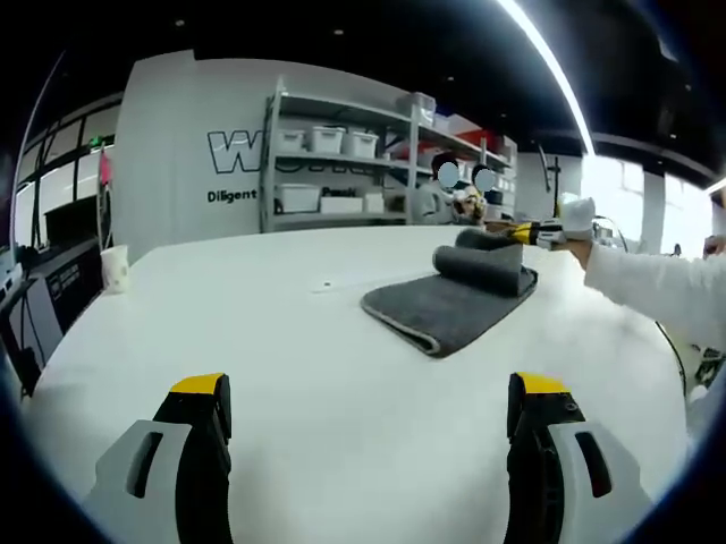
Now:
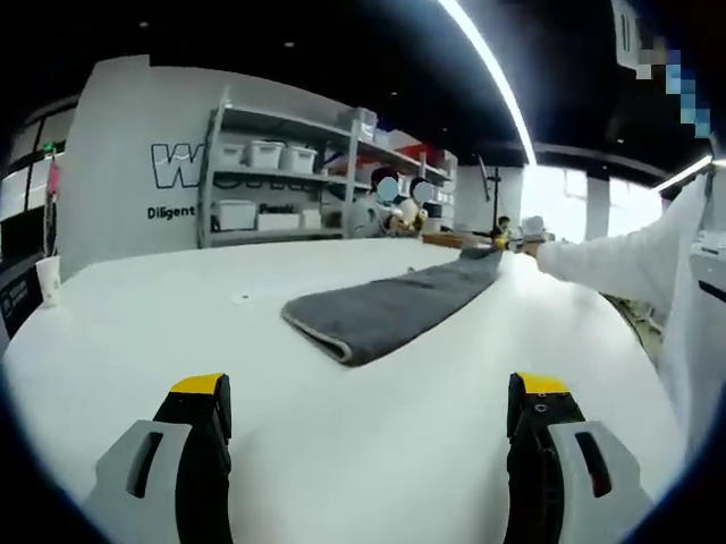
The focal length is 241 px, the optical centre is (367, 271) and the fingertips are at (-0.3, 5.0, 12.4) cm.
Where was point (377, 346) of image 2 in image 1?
[457, 340]
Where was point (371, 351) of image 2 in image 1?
[453, 345]
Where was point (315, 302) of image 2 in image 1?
[395, 294]
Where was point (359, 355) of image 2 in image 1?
[444, 348]
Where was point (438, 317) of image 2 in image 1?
[501, 313]
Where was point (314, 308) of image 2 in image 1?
[394, 300]
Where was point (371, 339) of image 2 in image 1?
[451, 333]
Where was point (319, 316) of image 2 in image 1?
[400, 309]
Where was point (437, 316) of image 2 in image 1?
[500, 312]
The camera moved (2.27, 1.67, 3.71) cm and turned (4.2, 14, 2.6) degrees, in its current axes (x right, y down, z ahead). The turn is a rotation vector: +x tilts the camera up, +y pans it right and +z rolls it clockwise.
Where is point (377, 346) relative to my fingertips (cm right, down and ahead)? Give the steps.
In image 1: (457, 340)
Lens distortion: too large to triangulate
Estimated depth: about 22.1 cm
Right of the camera: about 0.9 cm
Down from the camera: about 7.1 cm
Offset = (right, down, depth) - fingertips = (0.9, 7.1, 22.1) - (-0.3, 5.0, 12.4) = (1.2, 2.1, 9.7) cm
Between the fingers? no
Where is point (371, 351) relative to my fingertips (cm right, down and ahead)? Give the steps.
In image 1: (453, 345)
Lens distortion: too large to triangulate
Estimated depth: about 21.4 cm
Right of the camera: about 0.3 cm
Down from the camera: about 7.4 cm
Offset = (right, down, depth) - fingertips = (0.3, 7.4, 21.4) - (-0.3, 5.0, 12.4) = (0.6, 2.4, 9.0) cm
Between the fingers? no
